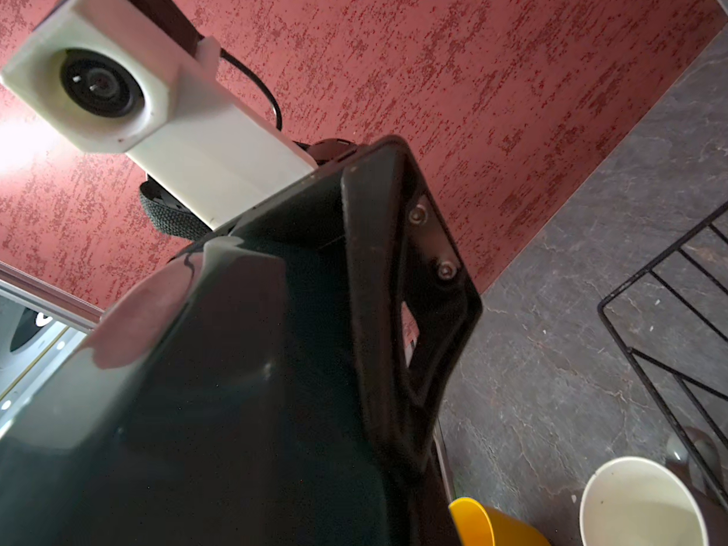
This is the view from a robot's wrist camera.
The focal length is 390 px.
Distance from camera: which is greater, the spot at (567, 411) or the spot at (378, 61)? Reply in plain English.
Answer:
I think the spot at (378, 61).
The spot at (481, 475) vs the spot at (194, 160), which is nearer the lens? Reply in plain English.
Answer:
The spot at (194, 160) is nearer.
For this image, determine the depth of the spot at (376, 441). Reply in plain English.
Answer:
I'd say 2.7 inches.
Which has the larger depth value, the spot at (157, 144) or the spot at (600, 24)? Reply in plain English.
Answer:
I think the spot at (600, 24).
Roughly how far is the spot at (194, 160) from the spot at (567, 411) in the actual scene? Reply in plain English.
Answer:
About 18.4 inches.
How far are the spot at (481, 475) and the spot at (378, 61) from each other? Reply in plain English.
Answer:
About 21.9 inches.
